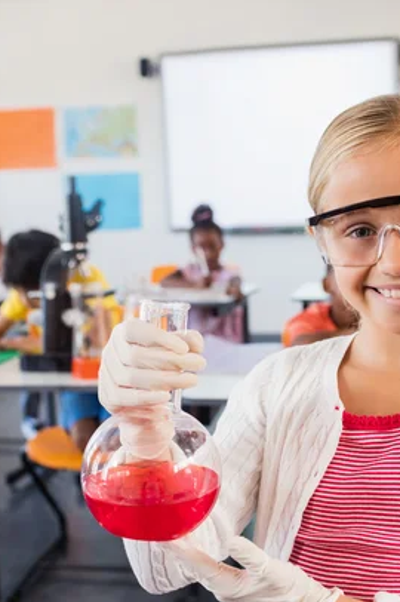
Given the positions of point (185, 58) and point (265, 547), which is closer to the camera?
point (265, 547)

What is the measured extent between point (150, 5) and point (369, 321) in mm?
6060

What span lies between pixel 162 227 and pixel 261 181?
930 millimetres

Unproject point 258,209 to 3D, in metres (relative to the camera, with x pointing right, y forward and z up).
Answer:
(0.48, 6.41, 0.74)

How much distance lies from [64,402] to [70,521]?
0.82 meters

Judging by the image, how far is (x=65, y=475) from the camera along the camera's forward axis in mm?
3967

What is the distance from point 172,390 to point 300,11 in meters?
5.98

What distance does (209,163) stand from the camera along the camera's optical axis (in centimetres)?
645

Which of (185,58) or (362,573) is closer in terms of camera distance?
(362,573)

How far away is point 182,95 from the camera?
6.39 m

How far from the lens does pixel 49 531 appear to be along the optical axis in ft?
10.8

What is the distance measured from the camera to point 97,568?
9.56ft

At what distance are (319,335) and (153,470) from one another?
1530mm

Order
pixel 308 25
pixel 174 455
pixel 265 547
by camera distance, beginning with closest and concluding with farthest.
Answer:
1. pixel 174 455
2. pixel 265 547
3. pixel 308 25

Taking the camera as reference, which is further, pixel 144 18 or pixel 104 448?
pixel 144 18

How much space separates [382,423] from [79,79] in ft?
20.4

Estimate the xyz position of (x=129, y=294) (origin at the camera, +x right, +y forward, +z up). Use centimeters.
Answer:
(-25, 281, 2)

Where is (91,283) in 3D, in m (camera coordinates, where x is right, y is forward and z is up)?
(-0.37, 2.66, 0.06)

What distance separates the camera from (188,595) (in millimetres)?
2655

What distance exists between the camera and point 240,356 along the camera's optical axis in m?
2.74

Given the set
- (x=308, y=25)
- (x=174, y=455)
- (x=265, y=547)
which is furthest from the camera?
(x=308, y=25)

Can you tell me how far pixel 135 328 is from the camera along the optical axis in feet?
2.33

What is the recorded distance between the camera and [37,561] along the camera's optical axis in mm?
2959
